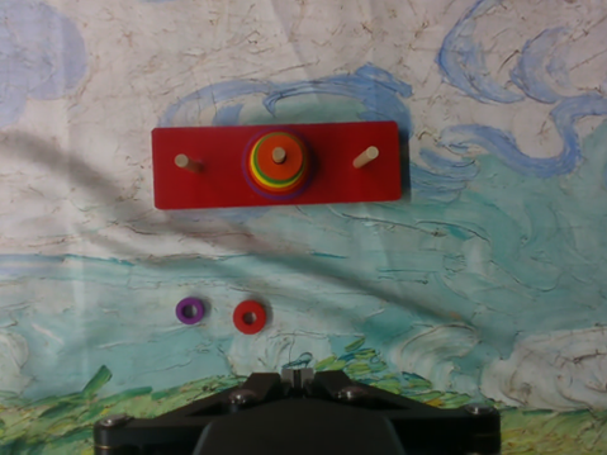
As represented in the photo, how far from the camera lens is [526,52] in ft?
1.429

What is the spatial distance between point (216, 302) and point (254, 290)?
2.9cm

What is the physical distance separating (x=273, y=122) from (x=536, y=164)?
0.664ft

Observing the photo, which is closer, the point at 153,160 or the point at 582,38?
the point at 153,160

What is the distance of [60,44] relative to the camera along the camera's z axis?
1.377 feet

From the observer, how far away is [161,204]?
1.347ft

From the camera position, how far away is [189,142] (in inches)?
16.25

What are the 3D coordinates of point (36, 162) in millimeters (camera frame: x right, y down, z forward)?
(-193, -47, 417)

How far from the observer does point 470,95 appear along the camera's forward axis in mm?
433

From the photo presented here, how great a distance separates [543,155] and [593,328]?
5.40 inches

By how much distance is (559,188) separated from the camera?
0.436 meters

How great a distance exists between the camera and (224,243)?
422mm

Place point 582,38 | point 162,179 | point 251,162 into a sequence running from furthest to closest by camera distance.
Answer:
point 582,38
point 162,179
point 251,162

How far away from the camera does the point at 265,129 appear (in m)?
0.414

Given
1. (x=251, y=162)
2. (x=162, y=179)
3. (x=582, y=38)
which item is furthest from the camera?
(x=582, y=38)

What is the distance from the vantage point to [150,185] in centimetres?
42.0

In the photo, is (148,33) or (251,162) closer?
(251,162)

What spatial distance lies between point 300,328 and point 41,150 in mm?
229

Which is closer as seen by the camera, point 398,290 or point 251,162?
point 251,162

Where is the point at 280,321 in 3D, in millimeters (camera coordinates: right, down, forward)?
(-17, 69, 424)

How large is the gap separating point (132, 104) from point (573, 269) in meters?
0.353

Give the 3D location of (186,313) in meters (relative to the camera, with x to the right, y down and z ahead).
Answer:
(-0.085, 0.063, 0.420)

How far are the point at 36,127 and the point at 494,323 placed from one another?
0.368 meters
